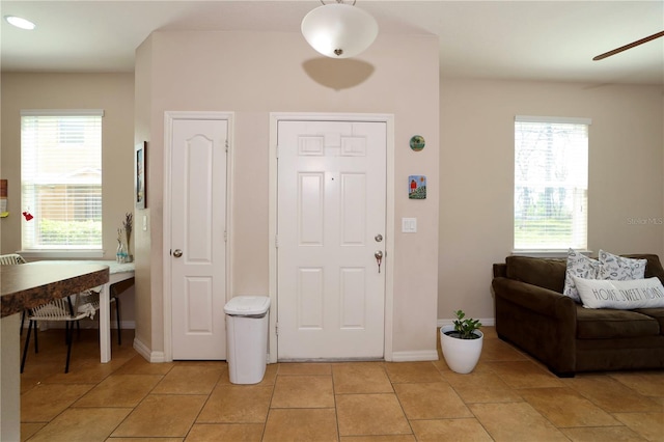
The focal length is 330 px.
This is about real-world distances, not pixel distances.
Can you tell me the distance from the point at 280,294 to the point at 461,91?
119 inches

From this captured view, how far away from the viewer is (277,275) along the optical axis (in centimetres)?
297

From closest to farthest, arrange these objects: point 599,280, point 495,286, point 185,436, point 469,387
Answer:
point 185,436 → point 469,387 → point 599,280 → point 495,286

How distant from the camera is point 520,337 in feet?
10.5

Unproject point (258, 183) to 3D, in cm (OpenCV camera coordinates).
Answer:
(-65, -33, 296)

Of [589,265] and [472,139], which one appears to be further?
[472,139]

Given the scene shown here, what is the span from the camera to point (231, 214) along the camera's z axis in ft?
9.66

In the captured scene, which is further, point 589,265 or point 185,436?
point 589,265

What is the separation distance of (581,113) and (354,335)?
373 cm

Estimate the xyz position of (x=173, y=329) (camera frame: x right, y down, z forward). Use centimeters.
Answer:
(-140, 96, 295)

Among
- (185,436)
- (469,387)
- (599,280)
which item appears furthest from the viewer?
(599,280)

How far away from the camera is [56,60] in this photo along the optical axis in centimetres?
347

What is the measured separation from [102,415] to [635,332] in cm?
399

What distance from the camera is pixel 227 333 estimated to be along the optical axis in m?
2.60

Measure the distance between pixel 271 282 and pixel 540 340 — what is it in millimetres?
2402

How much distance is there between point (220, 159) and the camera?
2.95 m

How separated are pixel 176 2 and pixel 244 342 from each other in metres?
2.66

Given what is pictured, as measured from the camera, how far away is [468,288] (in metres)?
3.89

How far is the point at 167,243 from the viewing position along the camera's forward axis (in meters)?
2.94

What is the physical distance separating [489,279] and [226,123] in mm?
3311

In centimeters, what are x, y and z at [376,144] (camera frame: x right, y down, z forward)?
(39, -68, 298)

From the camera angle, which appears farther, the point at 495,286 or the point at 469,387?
the point at 495,286

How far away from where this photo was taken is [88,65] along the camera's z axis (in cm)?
357
